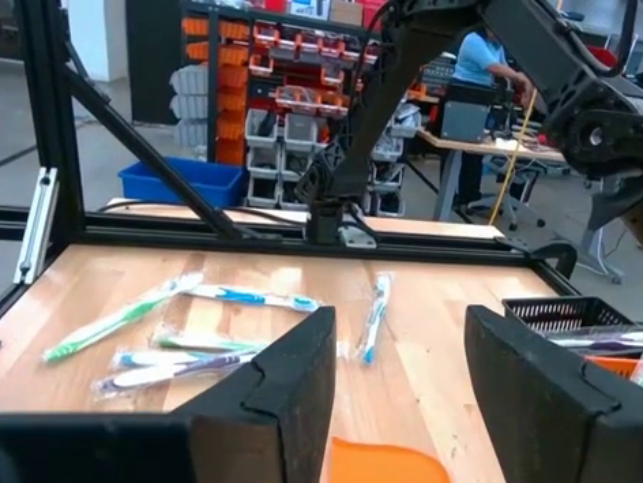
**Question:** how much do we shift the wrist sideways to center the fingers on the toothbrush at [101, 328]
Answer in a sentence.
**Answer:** Lining my fingers up with the toothbrush at [101, 328] takes a sideways move of 271 millimetres left.

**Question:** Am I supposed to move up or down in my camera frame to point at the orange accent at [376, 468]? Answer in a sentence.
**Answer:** In image space, the end effector points at the orange accent at [376, 468] after moving down.

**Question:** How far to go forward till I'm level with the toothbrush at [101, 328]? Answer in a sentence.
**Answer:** The approach-axis offset between the TCP and the toothbrush at [101, 328] is 292 millimetres.

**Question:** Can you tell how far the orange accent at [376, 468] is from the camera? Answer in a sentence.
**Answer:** Along the camera's viewing axis, the orange accent at [376, 468] is 354 millimetres out.

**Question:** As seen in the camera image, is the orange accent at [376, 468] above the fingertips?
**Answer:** No.

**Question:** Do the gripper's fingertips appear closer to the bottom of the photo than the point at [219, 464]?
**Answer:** No.

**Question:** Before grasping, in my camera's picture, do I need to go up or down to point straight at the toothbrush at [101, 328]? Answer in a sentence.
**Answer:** In image space, the end effector points at the toothbrush at [101, 328] after moving down.

